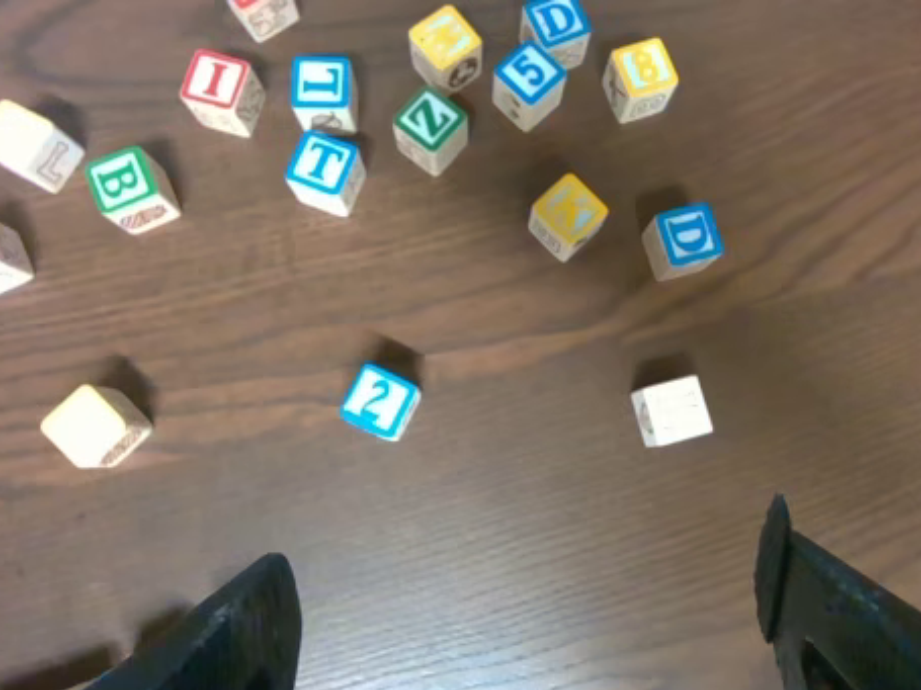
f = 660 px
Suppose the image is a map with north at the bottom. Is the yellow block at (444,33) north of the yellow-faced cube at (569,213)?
No.

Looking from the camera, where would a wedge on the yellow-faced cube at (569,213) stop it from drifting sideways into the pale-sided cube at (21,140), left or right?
Left.

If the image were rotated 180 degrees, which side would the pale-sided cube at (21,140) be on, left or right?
Right.

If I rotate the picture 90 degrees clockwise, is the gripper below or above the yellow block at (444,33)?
Below.

